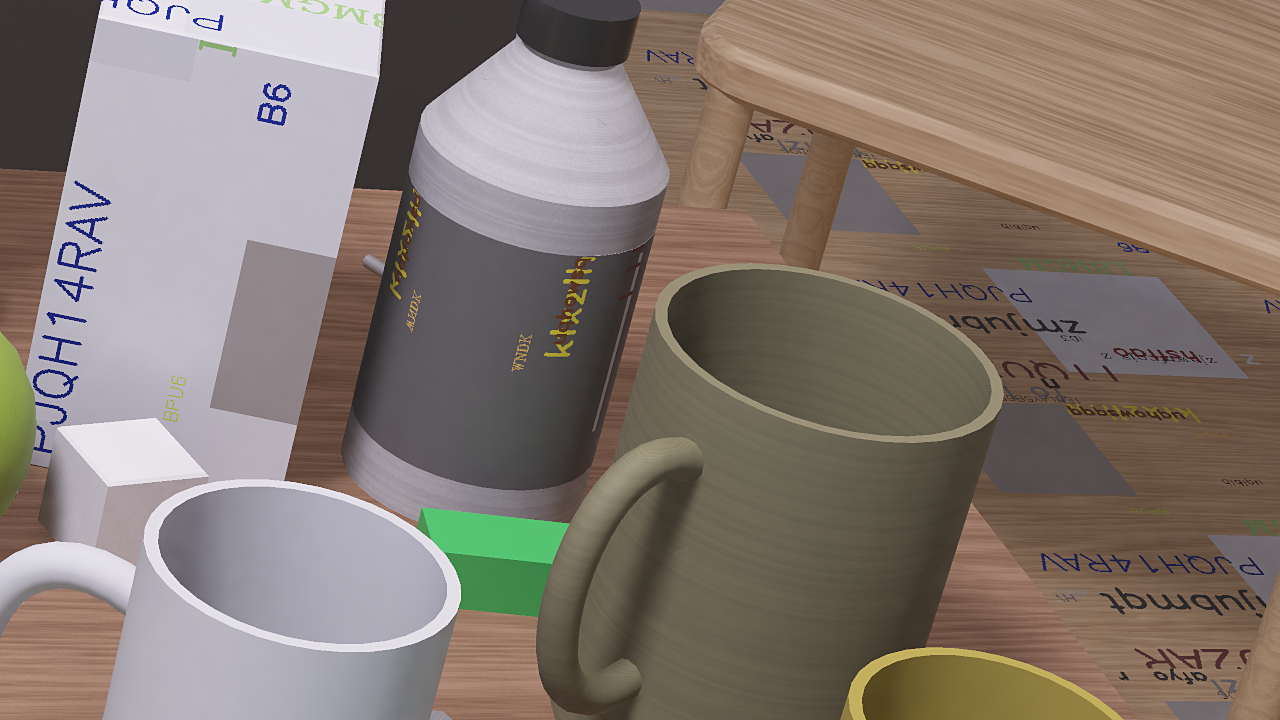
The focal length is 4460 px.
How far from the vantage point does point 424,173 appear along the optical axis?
1147 mm

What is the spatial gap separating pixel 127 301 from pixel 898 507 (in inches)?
8.42

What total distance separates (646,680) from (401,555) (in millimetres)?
128

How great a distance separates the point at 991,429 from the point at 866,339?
0.195 feet

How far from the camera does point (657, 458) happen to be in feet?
3.389

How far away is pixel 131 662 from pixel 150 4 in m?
0.234

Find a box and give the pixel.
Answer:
(204, 222)

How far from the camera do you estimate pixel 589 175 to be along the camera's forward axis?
1134 mm

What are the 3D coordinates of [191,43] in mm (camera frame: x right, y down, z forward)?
(-110, -78, 1097)

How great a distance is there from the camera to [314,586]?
3.189 feet

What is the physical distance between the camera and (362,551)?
3.166 ft

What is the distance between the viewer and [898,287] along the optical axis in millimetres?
3316

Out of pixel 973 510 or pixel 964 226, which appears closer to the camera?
pixel 973 510

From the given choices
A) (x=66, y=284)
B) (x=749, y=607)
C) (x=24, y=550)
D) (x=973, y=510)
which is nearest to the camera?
(x=24, y=550)

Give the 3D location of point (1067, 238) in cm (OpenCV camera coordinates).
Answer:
(33.3, -9.5, 347.1)

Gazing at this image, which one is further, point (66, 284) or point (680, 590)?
point (66, 284)

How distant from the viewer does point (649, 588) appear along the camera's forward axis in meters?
1.064

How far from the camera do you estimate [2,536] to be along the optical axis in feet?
3.664

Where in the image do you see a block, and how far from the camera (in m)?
[113, 483], 1.096 m
